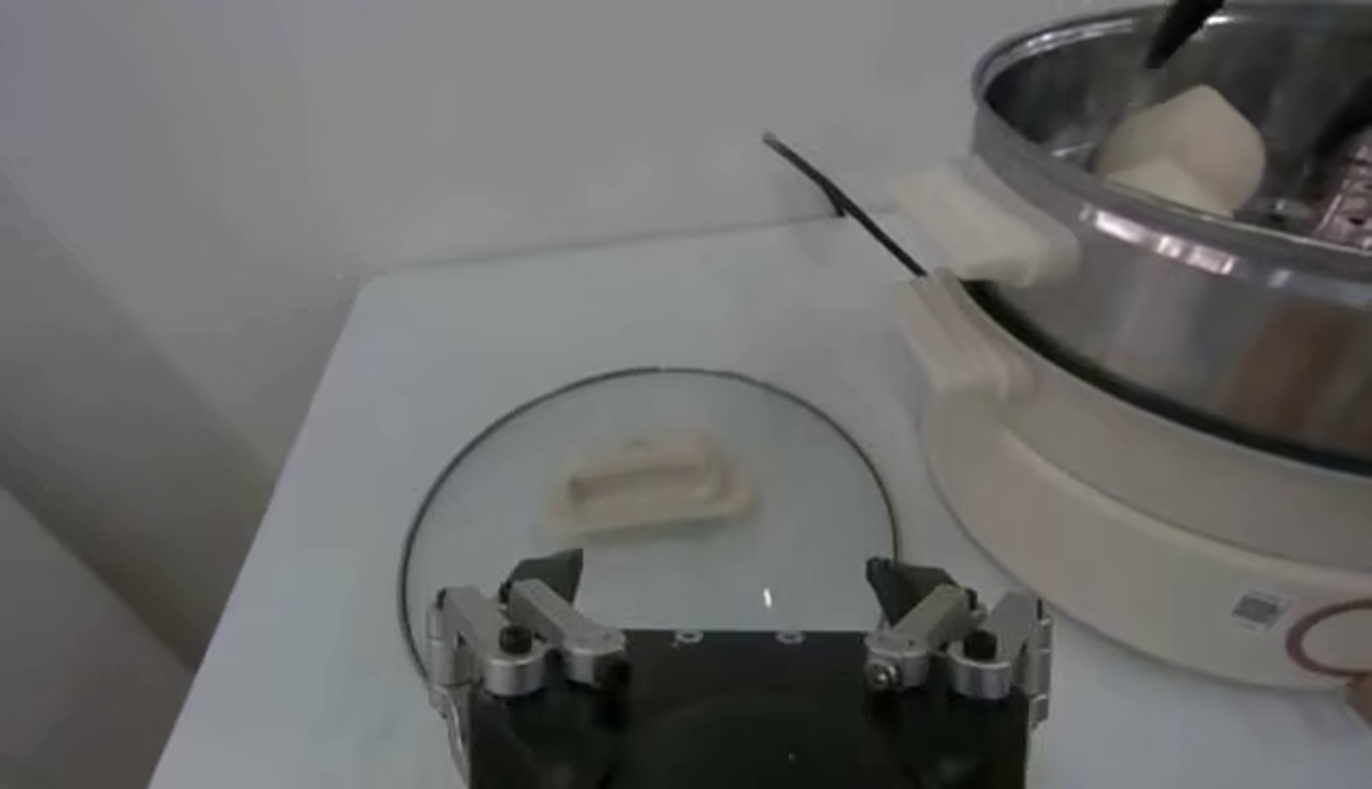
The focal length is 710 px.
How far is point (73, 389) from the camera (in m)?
0.644
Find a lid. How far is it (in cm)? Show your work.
Pixel: (682, 472)
Edges: (414, 520), (883, 491)
Apparent size = sqrt((883 - 414)**2 + (520 - 491)**2) = 470 px
Real size ~ 28.2 cm
Depth = focal length * real size / apparent size = 710 * 28.2 / 470 = 42.6 cm
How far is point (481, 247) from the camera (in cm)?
63.1
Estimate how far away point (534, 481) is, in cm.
44.0
